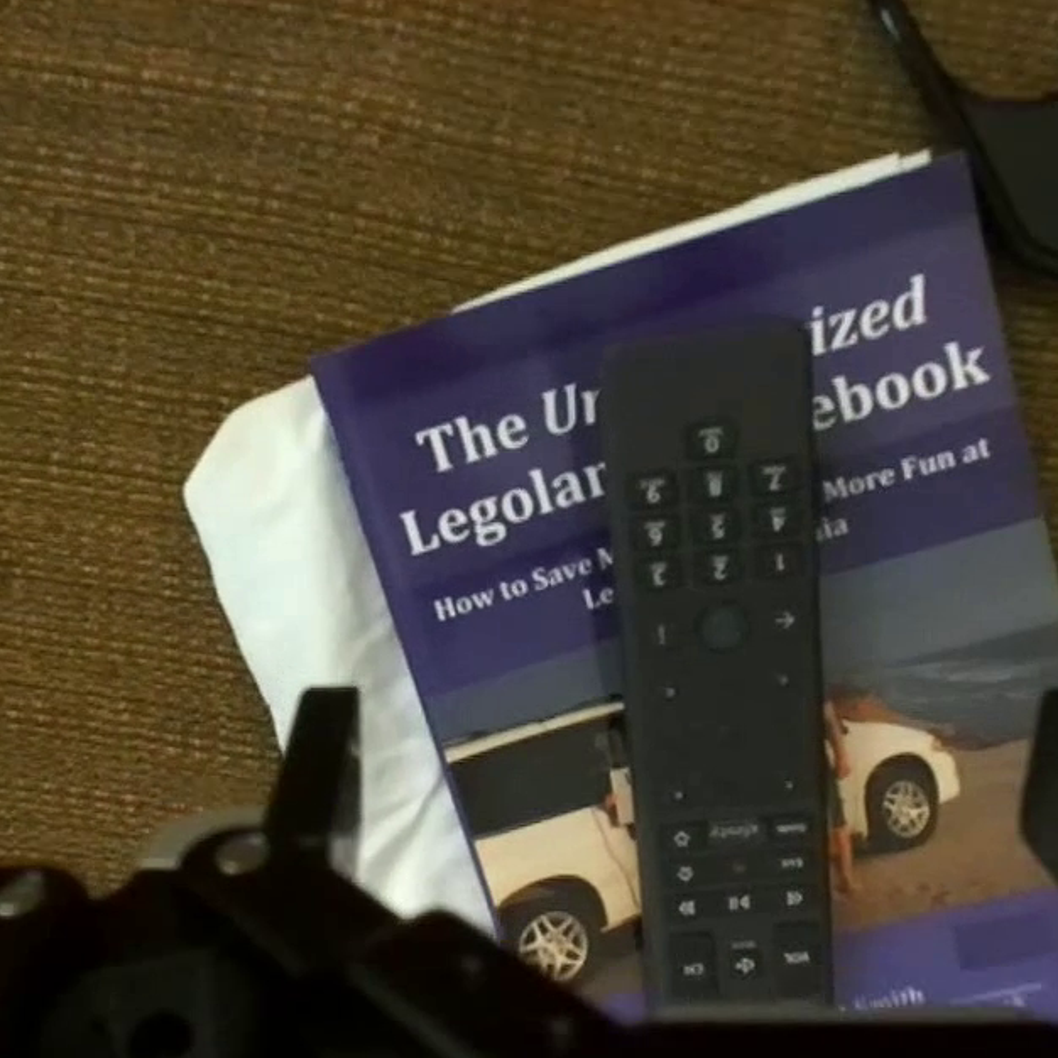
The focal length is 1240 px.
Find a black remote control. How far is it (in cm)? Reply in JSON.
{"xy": [705, 421], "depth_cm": 26.7}
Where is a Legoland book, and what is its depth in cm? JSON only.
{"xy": [465, 401], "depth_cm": 29.0}
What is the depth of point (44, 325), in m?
0.310
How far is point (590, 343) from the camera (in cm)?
29.0
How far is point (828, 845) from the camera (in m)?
0.310
